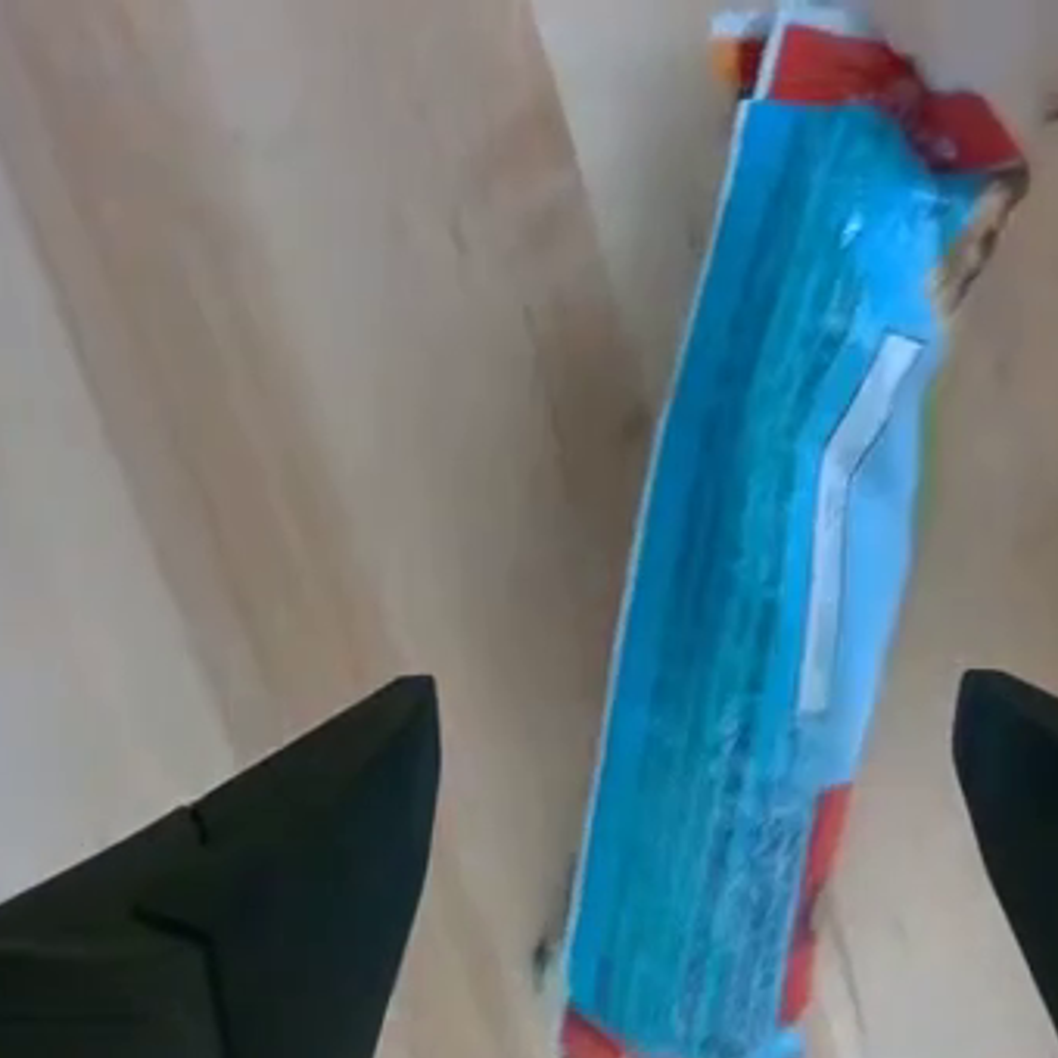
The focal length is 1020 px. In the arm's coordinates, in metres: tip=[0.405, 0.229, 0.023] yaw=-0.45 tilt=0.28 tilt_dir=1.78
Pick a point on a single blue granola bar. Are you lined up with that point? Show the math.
Single blue granola bar: at (773, 561)
Going straight down, the gripper lands at: (731, 704)
Error right in the picture ≈ 0.004 m
Error up in the picture ≈ 0.016 m
Picture right, in the arm's axes = (cos(yaw), sin(yaw)) = (cos(-0.45), sin(-0.45)) = (0.900, -0.435)
Picture up, in the arm's axes = (-sin(yaw), cos(yaw)) = (0.435, 0.900)
Move = error right * picture right + error up * picture up = 0.004 * (0.900, -0.435) + 0.016 * (0.435, 0.900) = (0.011, 0.013) m
Target = tip + move = (0.405, 0.229) + (0.011, 0.013) = (0.416, 0.242) m
Length of the move = sqrt(0.011^2 + 0.013^2) = 0.017 m
Lined up (within 0.02 m)? 0.017 < 0.02, so yes
